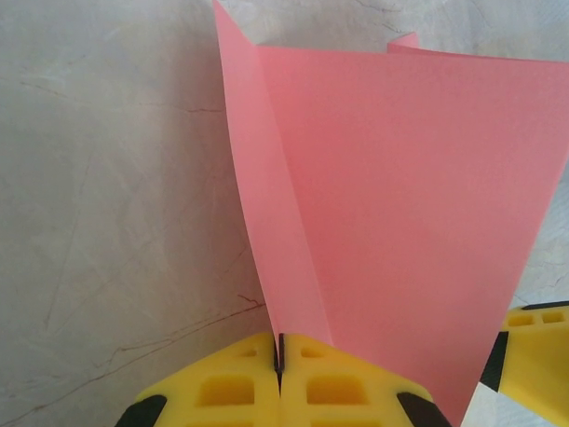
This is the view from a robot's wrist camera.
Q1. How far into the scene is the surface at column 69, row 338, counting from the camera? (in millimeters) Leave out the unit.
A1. 73

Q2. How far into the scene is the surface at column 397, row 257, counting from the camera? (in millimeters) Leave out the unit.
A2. 122

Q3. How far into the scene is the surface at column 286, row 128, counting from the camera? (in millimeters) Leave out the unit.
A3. 106

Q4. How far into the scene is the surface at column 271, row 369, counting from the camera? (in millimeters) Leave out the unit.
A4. 71

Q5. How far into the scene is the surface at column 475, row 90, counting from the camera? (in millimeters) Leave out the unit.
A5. 123

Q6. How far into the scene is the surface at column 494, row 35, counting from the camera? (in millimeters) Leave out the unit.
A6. 180

